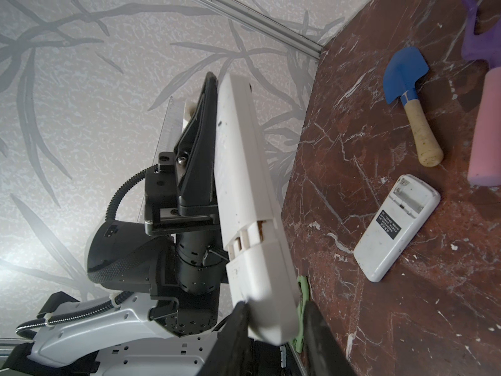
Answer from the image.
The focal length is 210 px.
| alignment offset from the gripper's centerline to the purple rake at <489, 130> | right 20 centimeters, up 5 centimeters |
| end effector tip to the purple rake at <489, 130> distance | 24 centimeters |
